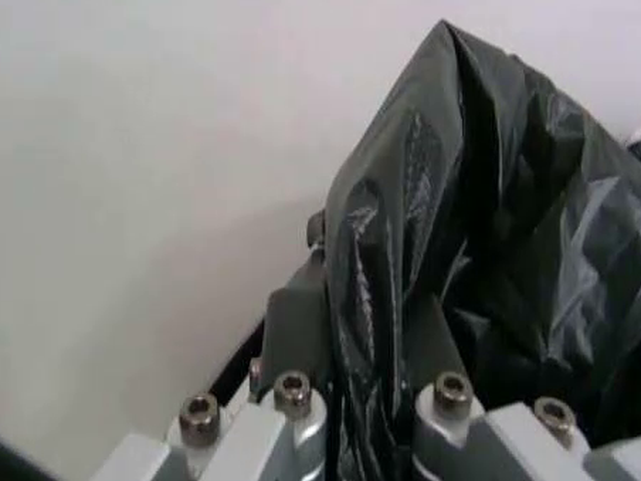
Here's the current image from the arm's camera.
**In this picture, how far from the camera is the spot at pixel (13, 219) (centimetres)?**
Depth: 34.5 cm.

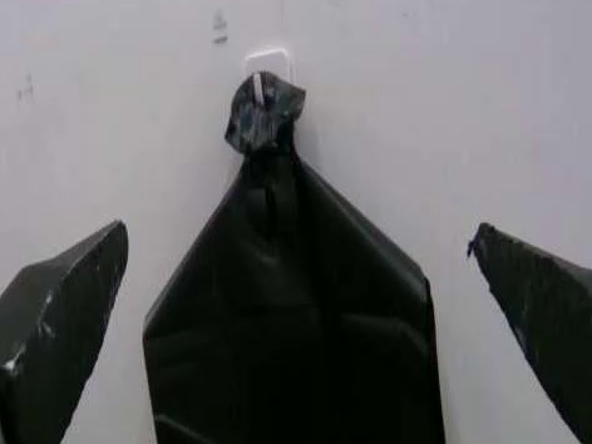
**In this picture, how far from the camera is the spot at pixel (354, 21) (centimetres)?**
Depth: 41.2 cm.

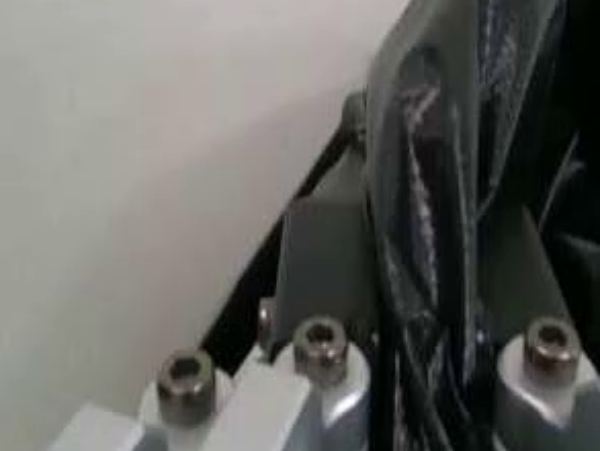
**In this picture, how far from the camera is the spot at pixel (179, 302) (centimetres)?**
Depth: 41.6 cm.

